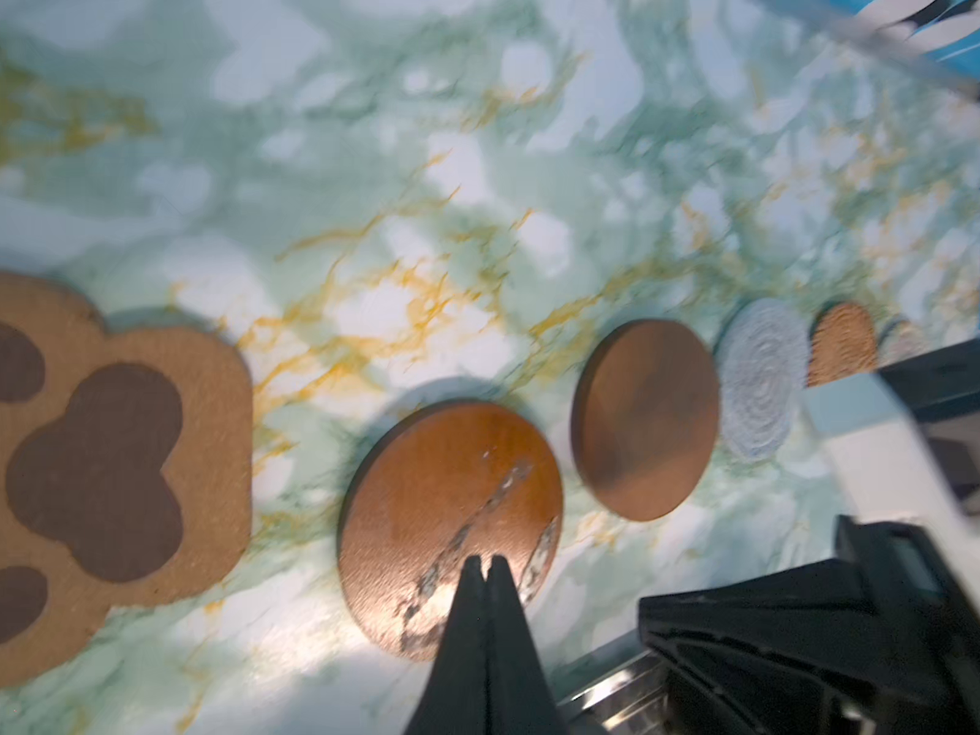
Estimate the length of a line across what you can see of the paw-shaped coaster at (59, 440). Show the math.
True size ≈ 11.1 cm
Edge pixels: (60, 287), (60, 663)
Size in the image = 663 - 287 = 376 px
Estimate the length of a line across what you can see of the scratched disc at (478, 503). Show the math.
True size ≈ 10.6 cm
Edge pixels: (342, 584), (554, 458)
Size in the image = sqrt((554 - 342)^2 + (584 - 458)^2) = 247 px
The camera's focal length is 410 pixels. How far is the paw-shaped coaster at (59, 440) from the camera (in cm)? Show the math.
Depth = focal length * true size / size in the image = 410 * 11.1 / 376 = 12.1 cm
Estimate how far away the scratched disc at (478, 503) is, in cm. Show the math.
Depth = focal length * true size / size in the image = 410 * 10.6 / 247 = 17.6 cm
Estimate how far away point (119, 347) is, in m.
0.13
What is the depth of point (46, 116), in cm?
12.5
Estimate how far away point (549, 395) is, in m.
0.21
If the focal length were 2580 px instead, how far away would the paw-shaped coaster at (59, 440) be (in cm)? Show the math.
Depth = focal length * true size / size in the image = 2580 * 11.1 / 376 = 76.2 cm
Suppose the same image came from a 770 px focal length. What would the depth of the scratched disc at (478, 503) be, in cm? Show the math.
Depth = focal length * true size / size in the image = 770 * 10.6 / 247 = 33.0 cm
